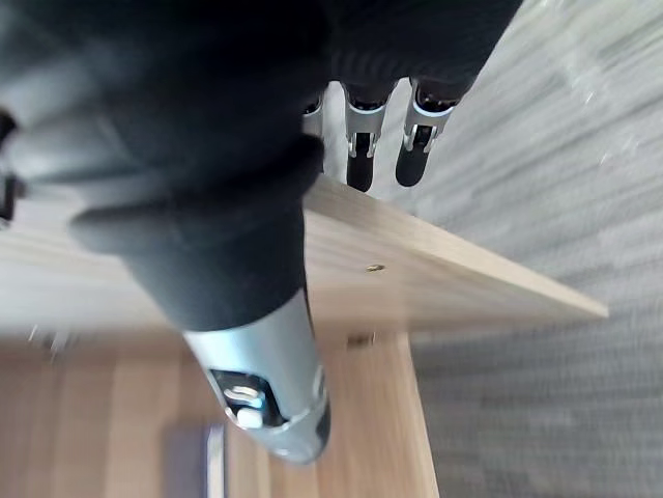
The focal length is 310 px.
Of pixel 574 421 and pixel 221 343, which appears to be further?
pixel 574 421

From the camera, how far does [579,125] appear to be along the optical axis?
0.634 m

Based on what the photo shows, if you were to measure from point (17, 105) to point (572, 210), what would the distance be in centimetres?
79.0

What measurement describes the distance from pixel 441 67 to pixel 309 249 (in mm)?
70

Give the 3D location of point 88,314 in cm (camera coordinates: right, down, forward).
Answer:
(-14.7, 3.5, 20.0)

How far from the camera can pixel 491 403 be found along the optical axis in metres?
0.663

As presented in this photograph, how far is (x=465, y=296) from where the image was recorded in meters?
0.240

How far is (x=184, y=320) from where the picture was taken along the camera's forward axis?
0.233 ft

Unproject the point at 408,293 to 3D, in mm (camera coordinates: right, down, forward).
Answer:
(63, 23, 225)

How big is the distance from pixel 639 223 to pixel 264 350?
0.741 metres

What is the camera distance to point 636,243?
0.539 m

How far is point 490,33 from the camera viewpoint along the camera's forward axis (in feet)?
0.227

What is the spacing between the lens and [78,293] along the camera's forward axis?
155 millimetres

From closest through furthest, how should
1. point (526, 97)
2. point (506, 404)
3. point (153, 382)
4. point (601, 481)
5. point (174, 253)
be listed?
point (174, 253), point (153, 382), point (601, 481), point (506, 404), point (526, 97)

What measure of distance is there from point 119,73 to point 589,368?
75.9 cm

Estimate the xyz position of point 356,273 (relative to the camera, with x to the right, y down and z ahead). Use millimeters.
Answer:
(20, 7, 172)

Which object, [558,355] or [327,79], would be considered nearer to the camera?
[327,79]

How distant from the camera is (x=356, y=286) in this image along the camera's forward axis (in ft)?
0.658

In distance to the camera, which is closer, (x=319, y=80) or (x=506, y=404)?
(x=319, y=80)

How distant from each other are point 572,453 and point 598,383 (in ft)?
0.446

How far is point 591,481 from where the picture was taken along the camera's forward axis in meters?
0.529

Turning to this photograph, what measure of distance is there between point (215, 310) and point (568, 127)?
0.841 meters

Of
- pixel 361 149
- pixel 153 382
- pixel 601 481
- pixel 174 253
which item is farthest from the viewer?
pixel 601 481
